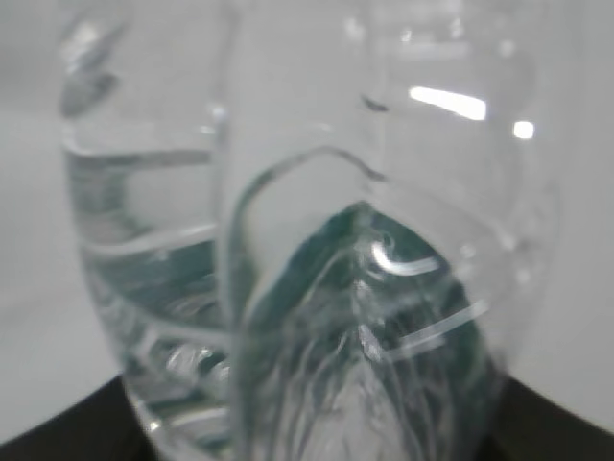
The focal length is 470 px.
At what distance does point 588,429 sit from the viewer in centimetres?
6.5

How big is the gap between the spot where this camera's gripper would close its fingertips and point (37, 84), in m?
0.162

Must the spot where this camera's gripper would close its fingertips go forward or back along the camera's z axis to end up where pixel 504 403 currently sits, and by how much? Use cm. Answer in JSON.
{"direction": "back", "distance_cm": 4.9}

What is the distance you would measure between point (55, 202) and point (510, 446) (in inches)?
8.45

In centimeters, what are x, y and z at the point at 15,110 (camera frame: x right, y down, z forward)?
(-12.0, -4.2, 19.4)

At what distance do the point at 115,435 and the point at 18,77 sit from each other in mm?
180

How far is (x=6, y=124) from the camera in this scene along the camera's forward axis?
0.191 meters

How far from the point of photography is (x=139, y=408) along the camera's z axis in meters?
0.072

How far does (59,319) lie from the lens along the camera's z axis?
8.96 inches

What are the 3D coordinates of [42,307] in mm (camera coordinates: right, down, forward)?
(-122, 43, 217)

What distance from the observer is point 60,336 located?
229 mm

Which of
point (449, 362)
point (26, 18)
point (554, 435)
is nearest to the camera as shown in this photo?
point (554, 435)

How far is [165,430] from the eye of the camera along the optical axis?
76mm

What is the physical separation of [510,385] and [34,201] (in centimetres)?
20.3

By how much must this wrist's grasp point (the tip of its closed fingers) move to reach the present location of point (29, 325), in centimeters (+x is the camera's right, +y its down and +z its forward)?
(-12.3, 2.4, 9.0)

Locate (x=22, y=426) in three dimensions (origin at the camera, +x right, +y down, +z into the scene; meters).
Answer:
(-0.129, 0.096, 0.214)

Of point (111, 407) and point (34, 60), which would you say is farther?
point (34, 60)

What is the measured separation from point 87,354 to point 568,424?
24.1 cm

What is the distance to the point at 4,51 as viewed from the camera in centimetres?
18.6

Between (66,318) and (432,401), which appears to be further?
(66,318)

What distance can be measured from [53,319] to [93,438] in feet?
0.610

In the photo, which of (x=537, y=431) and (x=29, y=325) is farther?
(x=29, y=325)

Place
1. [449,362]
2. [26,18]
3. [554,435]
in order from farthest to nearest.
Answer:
[26,18] > [449,362] > [554,435]

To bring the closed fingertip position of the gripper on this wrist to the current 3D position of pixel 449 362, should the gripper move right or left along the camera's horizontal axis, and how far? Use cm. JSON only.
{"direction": "right", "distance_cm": 2.6}

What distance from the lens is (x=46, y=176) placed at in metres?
0.211

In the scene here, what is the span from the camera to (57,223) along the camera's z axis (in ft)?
0.722

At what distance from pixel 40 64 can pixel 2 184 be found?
0.054 metres
